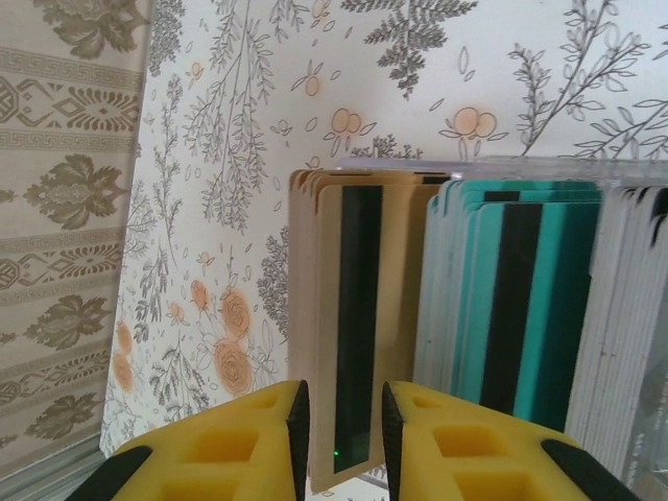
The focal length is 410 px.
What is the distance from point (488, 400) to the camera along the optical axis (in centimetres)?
10.2

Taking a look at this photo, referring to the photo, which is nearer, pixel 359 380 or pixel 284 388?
pixel 284 388

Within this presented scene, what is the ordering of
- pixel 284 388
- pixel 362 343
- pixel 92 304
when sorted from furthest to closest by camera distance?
1. pixel 92 304
2. pixel 362 343
3. pixel 284 388

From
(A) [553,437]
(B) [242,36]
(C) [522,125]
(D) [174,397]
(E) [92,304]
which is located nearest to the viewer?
(A) [553,437]

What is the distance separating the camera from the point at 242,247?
24.7 centimetres

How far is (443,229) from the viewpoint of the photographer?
9.6 centimetres

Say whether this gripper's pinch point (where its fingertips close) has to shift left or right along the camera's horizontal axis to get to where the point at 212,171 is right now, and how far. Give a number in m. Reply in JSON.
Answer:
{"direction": "left", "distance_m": 0.080}

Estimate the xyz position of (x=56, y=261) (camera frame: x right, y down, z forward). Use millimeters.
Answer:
(-245, 9, 351)

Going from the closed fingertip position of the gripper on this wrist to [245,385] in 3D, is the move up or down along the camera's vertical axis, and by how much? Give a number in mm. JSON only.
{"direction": "down", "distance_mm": 55}

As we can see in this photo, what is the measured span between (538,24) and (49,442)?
23.25 inches

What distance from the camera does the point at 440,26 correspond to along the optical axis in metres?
0.15

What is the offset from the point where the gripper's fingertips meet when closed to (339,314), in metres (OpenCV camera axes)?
(-0.001, -0.017, 0.014)

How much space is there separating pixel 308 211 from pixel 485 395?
64 mm

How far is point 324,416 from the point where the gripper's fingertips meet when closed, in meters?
0.02

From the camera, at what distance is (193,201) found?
272 millimetres

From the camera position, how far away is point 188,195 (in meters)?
0.27

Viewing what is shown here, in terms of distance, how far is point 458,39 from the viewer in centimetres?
15.1

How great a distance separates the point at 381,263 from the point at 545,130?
79 millimetres

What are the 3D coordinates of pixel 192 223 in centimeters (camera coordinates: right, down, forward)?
(-9.9, -1.9, 27.7)

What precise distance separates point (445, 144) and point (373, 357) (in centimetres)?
9.1

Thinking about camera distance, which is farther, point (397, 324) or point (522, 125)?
point (522, 125)

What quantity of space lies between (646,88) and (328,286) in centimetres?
11.2

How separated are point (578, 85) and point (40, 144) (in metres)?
0.34

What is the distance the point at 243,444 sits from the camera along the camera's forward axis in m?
0.07

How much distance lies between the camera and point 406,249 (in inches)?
4.44

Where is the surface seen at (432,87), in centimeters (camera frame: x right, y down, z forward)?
(3.8, -6.5, 16.0)

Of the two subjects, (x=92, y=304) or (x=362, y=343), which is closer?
(x=362, y=343)
